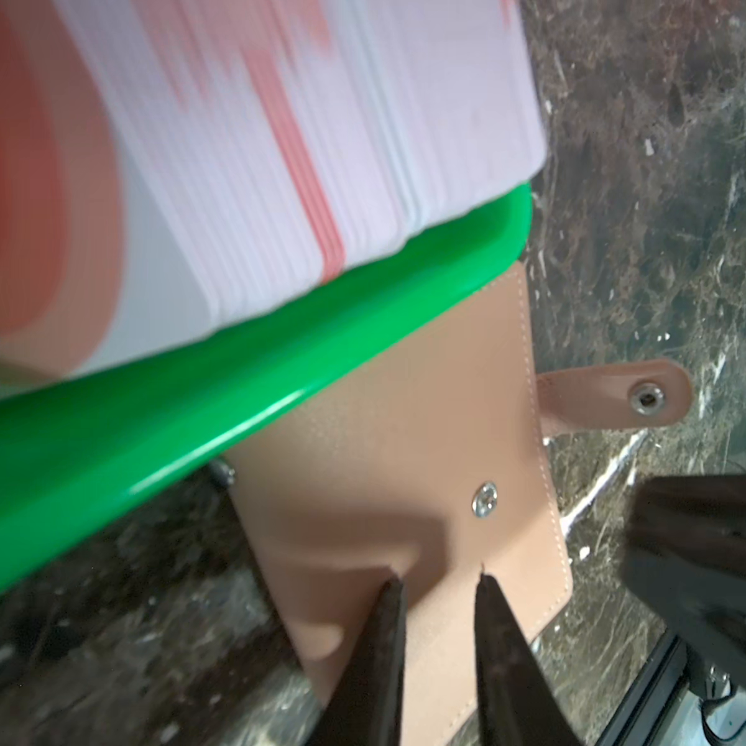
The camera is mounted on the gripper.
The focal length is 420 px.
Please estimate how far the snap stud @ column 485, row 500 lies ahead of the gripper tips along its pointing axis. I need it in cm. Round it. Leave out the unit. 2
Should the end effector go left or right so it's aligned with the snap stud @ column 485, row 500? right
